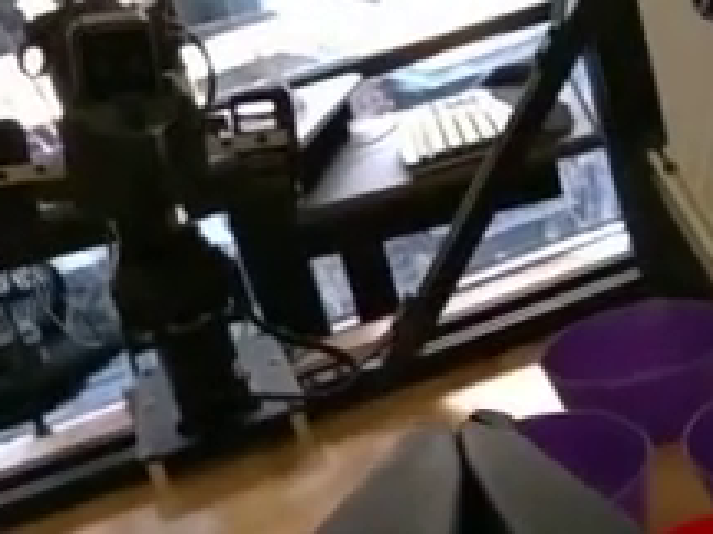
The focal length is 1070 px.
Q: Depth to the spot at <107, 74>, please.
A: The spot at <107, 74> sits about 611 millimeters away.
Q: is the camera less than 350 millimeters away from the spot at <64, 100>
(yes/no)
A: no
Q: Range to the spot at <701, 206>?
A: About 791 millimeters.
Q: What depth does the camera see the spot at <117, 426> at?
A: Around 833 millimeters.
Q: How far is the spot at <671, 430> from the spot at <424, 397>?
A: The distance is about 211 millimeters.
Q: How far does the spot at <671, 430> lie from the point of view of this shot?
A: That's 603 millimeters.
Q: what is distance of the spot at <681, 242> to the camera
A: Maybe 809 millimeters.
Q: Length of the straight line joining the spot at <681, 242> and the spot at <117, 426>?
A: My estimate is 456 millimeters.
